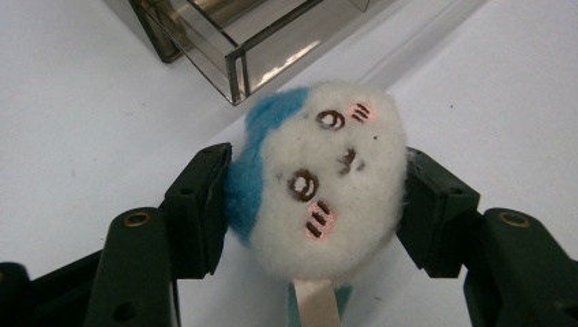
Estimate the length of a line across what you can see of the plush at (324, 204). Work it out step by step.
Actual size ≈ 4.6 cm
Opposite edges: (228, 194), (400, 212)
Size in the image = sqrt((400 - 228)^2 + (212 - 194)^2) = 173 px
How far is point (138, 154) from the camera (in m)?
0.146
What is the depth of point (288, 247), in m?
0.068
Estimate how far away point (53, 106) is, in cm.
15.6
